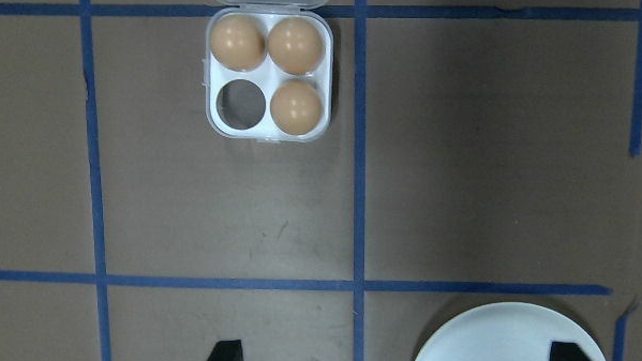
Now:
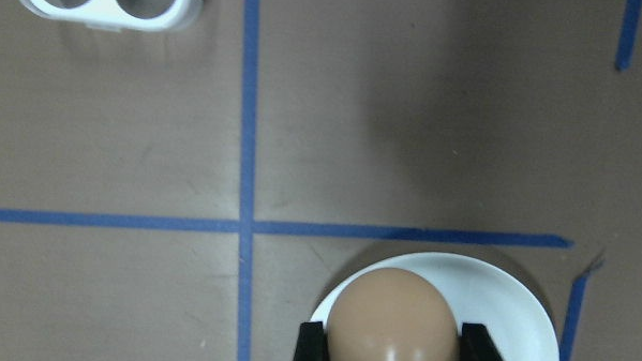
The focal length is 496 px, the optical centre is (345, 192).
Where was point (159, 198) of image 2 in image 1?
[291, 265]
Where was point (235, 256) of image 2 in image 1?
[349, 308]
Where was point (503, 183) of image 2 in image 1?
[556, 246]
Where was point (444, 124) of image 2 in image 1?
[509, 203]
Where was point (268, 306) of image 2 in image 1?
[374, 348]
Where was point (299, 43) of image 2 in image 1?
[400, 148]
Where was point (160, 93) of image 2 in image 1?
[295, 187]
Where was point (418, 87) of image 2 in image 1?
[489, 177]
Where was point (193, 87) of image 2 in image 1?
[320, 182]
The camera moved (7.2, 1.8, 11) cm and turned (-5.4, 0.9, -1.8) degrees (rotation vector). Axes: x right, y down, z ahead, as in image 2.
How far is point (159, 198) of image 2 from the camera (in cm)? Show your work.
Same point in image 1: (291, 265)
Lens distortion: small
Without the rotation = (291, 265) rotated by (5.4, -0.9, 1.8) degrees = (282, 216)
Parallax in x = 282 - 159 = 123 px
Pixels from centre = 282 - 345 = -63 px
Depth = (focal length * move right - pixels from centre * move ahead) / parallax = (496 * 7.2 - (-63) * 11) / 123 = (3571.2 - (-693)) / 123 = 4264.2 / 123 = 34.7 cm
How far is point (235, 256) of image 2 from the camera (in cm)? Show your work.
Same point in image 1: (349, 308)
Lens distortion: small
Without the rotation = (349, 308) rotated by (5.4, -0.9, 1.8) degrees = (338, 260)
Parallax in x = 338 - 235 = 103 px
Pixels from centre = 338 - 345 = -7 px
Depth = (focal length * move right - pixels from centre * move ahead) / parallax = (496 * 7.2 - (-7) * 11) / 103 = (3571.2 - (-77)) / 103 = 3648.2 / 103 = 35.4 cm
